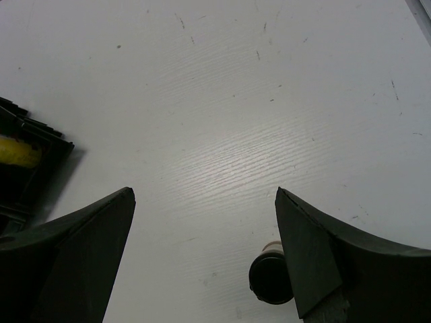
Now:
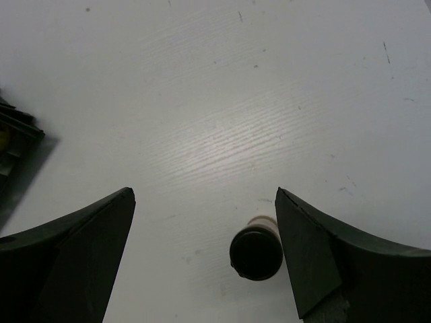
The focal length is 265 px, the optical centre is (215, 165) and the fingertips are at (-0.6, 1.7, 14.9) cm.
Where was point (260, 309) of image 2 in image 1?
out of view
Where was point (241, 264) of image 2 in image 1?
[260, 287]
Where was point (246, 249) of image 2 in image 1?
[265, 273]
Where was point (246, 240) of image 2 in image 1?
[264, 265]
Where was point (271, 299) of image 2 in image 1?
out of view
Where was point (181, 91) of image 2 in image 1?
[202, 122]
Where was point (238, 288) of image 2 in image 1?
[254, 311]
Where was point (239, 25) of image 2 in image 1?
[256, 62]
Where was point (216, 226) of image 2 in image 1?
[233, 250]
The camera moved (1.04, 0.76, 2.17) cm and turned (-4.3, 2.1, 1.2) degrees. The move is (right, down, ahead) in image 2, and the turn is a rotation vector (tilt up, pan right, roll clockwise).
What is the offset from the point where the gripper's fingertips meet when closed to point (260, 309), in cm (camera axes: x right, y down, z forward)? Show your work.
Same point in image 1: out of view, so can't triangulate
Estimated depth ≈ 29.5 cm
Right of the camera ≈ 5.0 cm
Down from the camera ≈ 16.2 cm
From the fingertips = (right, down, depth) − fingertips = (5.0, 16.2, 29.5) − (-0.6, 1.7, 14.9) = (5.6, 14.5, 14.6) cm
Between the fingers? no
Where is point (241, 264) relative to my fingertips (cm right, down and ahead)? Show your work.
Same point in image 1: (260, 287)
Lens distortion: small
With the camera's turn undone = (260, 287) rotated by (4.3, -2.1, -1.2) degrees = (251, 262)
Disparity in x = 251 − 241 = 10 px
Pixels from centre = 251 − 215 = 36 px
Depth = (focal length × move right − pixels from centre × move ahead) / disparity = (265 × 1.04 − 36 × 2.17) / 10 = (275.6 − 78.12) / 10 = 197.48 / 10 = 19.7 cm
Right of the camera = (x − centre x) × depth / focal length = (241 − 215) × 19.7 / 265 = 1.9 cm
Down from the camera = (y − centre y) × depth / focal length = (264 − 165) × 19.7 / 265 = 7.4 cm
From the fingertips = (right, down, depth) − fingertips = (1.9, 7.4, 19.7) − (-0.6, 1.7, 14.9) = (2.5, 5.7, 4.8) cm
Between the fingers? no
